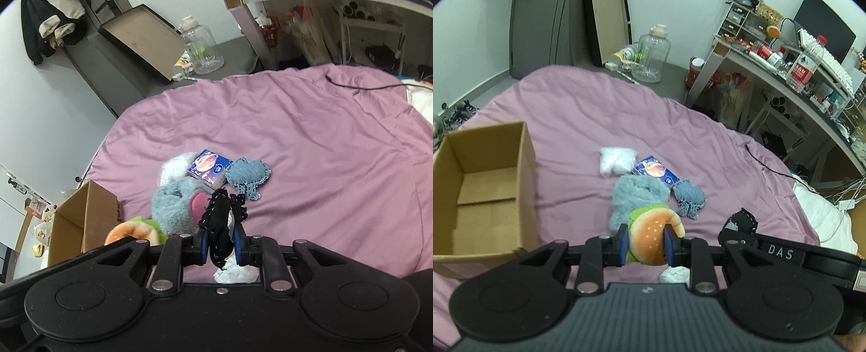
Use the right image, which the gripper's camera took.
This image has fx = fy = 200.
depth at the purple bed sheet at (585, 130) ... 15.7 in
the grey fluffy plush at (636, 198) distance to camera ... 9.7 in
the cluttered table at (771, 70) distance from lens ... 17.1 in
point-to-point distance the grey fluffy plush at (636, 198)–the cluttered table at (771, 70) ... 21.1 in
the spot at pixel (605, 178) camera range ... 13.2 in
more distant: the plush hamburger at (650, 236) or the open cardboard box at (485, 173) ... The open cardboard box
